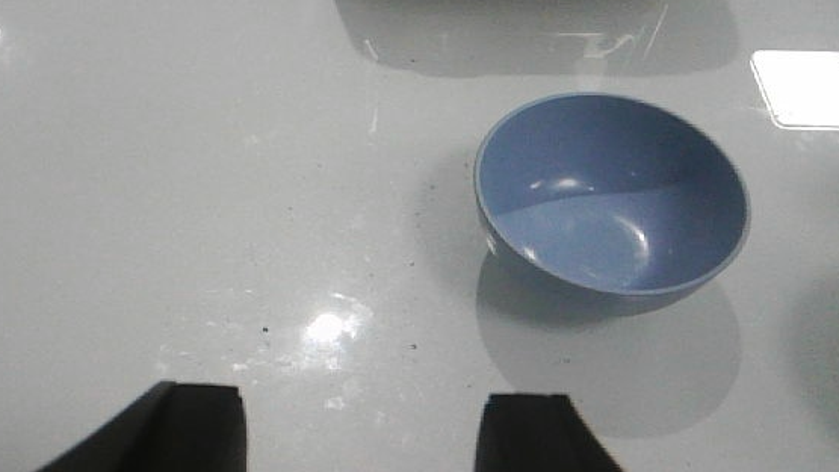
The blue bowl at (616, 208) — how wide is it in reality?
Roughly 0.132 meters
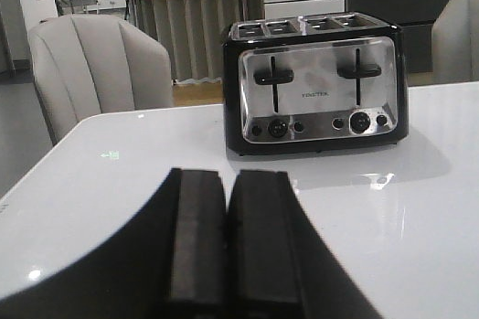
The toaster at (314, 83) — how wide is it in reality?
Roughly 0.249 meters
